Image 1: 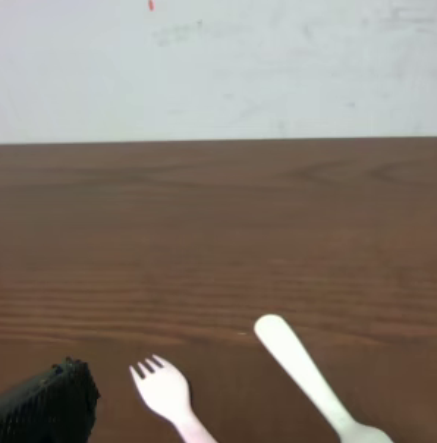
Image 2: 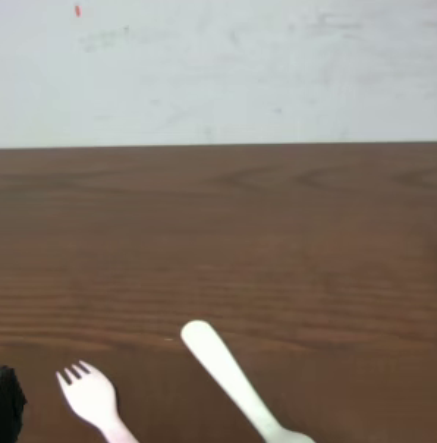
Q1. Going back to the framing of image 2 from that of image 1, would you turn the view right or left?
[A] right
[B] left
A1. A

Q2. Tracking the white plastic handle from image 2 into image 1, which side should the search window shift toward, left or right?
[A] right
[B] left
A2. A

